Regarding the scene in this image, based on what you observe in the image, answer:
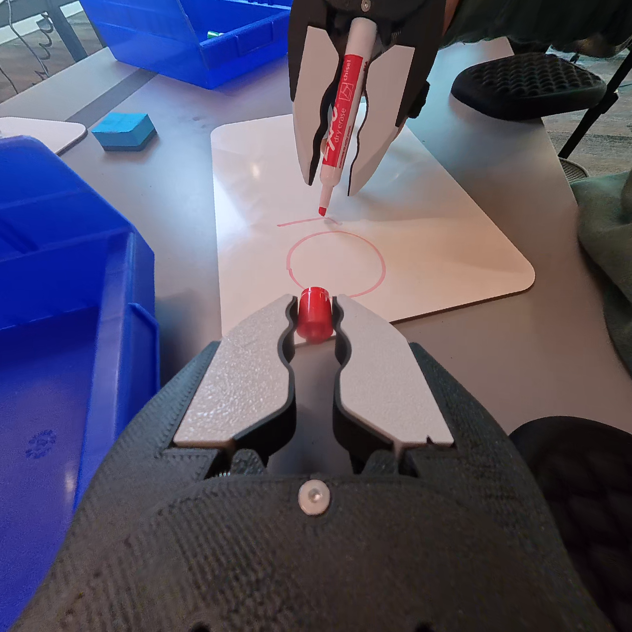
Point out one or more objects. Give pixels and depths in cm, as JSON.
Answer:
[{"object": "red dry-erase marker", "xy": [342, 113], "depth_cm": 18.8}, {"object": "blue eraser", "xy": [124, 131], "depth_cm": 29.7}, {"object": "black padded seat", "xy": [526, 85], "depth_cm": 31.9}, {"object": "white whiteboard", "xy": [444, 246], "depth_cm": 21.4}, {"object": "red marker cap", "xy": [314, 318], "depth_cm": 12.6}, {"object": "blue bin", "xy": [51, 273], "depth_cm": 16.9}]

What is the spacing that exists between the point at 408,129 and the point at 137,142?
31.7 cm

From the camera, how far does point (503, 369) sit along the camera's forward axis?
0.161m

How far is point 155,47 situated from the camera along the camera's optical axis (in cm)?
40.0

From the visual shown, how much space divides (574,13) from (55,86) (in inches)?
27.22

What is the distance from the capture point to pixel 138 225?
0.245 metres

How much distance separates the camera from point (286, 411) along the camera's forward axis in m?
0.071

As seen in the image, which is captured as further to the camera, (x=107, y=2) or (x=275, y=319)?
(x=107, y=2)

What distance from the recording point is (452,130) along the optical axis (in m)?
0.310

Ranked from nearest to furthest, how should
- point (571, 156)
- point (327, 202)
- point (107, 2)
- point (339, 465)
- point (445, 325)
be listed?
point (339, 465) < point (445, 325) < point (327, 202) < point (107, 2) < point (571, 156)

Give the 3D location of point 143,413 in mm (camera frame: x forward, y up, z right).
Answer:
(69, -26, -45)

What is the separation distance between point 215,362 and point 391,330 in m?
0.064

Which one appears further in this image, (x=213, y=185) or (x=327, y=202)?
(x=213, y=185)

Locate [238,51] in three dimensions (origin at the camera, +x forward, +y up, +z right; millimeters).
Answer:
(390, 388, -114)

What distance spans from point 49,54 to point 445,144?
431.0cm

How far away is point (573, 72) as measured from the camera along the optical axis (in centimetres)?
33.7

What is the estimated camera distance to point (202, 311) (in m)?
0.193

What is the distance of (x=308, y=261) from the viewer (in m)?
0.212
